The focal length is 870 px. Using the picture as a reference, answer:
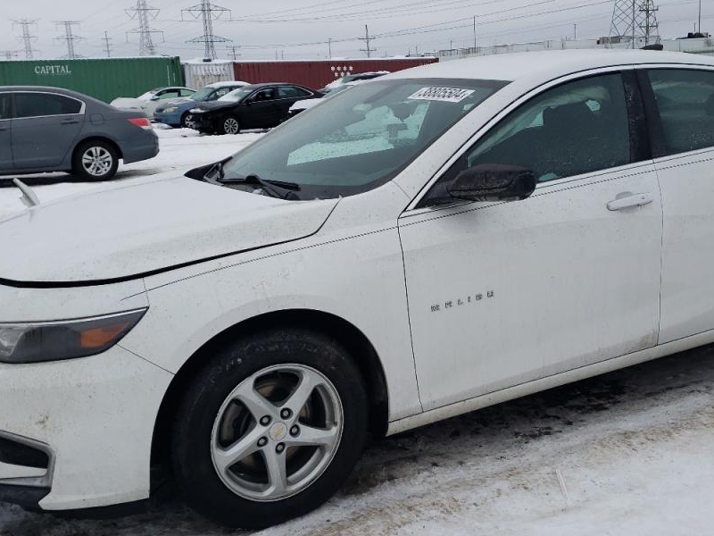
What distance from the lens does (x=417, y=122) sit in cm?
365

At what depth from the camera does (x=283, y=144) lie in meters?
4.16

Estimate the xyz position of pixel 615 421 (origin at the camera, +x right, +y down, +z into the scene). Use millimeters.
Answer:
(1184, 702, 3910)

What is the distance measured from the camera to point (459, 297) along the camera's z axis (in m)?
3.29

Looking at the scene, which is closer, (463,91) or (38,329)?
(38,329)

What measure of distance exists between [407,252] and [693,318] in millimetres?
1538

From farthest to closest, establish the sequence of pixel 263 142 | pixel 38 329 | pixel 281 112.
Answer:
pixel 281 112
pixel 263 142
pixel 38 329

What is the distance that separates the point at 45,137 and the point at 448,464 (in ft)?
37.7

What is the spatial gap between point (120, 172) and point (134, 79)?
103ft

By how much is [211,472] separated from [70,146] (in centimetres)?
1170

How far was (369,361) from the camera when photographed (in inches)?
127

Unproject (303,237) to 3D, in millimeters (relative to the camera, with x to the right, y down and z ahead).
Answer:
(-185, -108, 3110)

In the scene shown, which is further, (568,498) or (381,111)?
(381,111)

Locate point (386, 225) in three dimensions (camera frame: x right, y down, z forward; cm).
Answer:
(11, -16, 321)

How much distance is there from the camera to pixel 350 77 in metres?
31.5

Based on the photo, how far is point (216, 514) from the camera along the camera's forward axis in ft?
9.91

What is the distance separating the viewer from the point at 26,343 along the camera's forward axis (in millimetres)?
2809

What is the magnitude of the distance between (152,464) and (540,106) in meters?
2.08

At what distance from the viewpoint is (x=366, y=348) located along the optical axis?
3.20 m

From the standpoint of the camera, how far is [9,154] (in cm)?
1336

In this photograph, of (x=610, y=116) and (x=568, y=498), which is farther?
(x=610, y=116)

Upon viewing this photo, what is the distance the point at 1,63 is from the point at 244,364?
4357 cm

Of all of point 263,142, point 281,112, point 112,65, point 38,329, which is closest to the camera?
point 38,329
